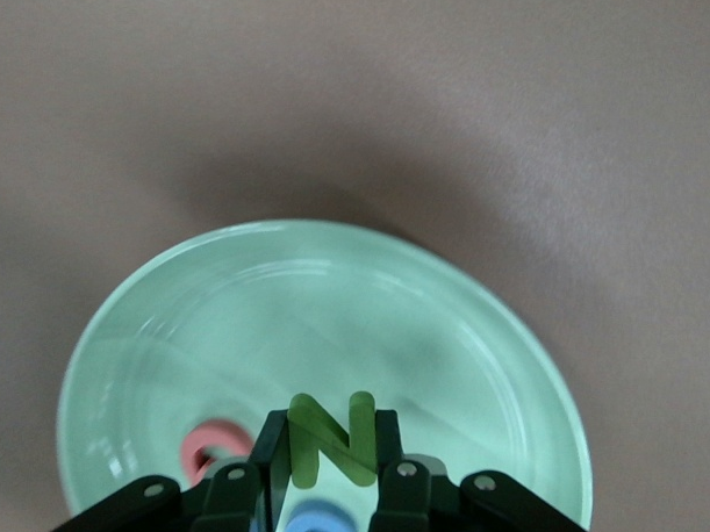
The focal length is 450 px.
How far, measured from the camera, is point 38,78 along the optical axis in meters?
0.178

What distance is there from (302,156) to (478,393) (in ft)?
0.362

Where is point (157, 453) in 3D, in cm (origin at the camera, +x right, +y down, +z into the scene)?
(-8.5, 8.1, 19.3)

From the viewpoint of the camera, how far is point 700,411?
162mm

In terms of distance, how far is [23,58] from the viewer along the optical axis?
0.580ft

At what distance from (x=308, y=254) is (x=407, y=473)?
81 mm

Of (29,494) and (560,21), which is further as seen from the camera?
(29,494)

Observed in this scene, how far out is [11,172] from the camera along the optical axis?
18.7 centimetres

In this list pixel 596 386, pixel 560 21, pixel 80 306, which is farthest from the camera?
pixel 80 306

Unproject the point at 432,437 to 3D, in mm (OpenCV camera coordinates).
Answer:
(31, 67, 175)

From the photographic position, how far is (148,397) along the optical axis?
7.43 inches

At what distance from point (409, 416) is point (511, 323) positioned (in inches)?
2.32

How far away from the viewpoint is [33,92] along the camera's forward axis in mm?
179

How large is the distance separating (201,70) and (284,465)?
0.142 m

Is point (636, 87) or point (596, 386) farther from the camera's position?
point (596, 386)

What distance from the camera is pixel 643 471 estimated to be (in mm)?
169

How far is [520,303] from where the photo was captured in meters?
0.165

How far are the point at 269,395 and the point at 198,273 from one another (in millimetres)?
58

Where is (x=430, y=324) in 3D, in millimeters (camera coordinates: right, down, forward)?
(28, 22, 166)

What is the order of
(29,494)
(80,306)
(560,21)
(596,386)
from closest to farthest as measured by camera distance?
1. (560,21)
2. (596,386)
3. (80,306)
4. (29,494)

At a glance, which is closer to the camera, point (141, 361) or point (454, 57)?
point (454, 57)

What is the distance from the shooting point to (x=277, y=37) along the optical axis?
16.1 cm
